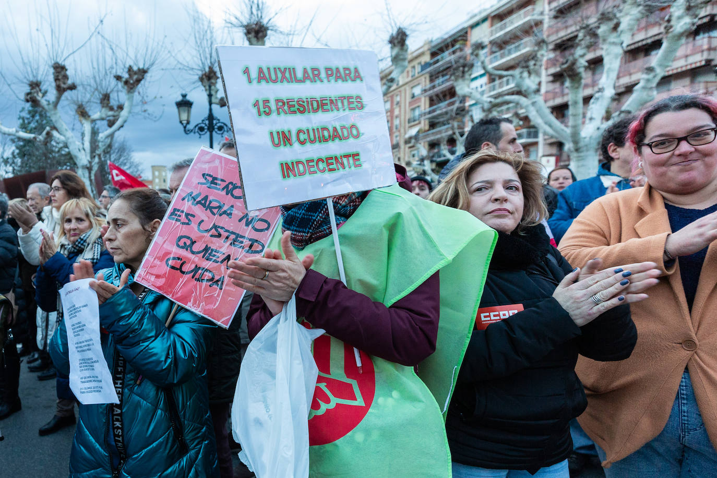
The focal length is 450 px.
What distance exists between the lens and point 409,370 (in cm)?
145

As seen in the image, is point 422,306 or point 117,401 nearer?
point 422,306

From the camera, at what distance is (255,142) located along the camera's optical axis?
1.28 m

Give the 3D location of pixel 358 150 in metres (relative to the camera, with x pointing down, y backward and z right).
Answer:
(-0.28, -1.44, 0.00)

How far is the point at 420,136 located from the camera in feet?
148

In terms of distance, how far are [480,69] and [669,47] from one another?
33.5 metres

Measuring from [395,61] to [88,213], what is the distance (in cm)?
877

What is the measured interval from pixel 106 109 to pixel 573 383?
660 inches

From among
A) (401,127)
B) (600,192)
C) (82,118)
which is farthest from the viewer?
(401,127)

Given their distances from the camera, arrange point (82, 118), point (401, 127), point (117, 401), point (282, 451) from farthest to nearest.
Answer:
point (401, 127) → point (82, 118) → point (117, 401) → point (282, 451)

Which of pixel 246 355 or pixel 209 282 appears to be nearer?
pixel 246 355

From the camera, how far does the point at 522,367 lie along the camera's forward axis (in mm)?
1531

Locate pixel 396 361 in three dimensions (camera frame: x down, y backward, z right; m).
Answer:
(0.36, -1.35, 0.11)

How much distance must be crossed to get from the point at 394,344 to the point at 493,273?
0.61 m

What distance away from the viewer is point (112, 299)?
169cm

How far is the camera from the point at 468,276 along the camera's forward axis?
1.56 meters

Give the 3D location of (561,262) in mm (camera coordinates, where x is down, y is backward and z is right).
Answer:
(98, -1886, 840)

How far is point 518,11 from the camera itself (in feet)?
109

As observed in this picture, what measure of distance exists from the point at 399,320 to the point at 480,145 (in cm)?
228

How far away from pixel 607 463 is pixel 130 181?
4.84 meters

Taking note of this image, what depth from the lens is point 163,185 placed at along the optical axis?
56.2 m

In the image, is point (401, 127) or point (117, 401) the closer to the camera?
point (117, 401)

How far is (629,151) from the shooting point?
136 inches
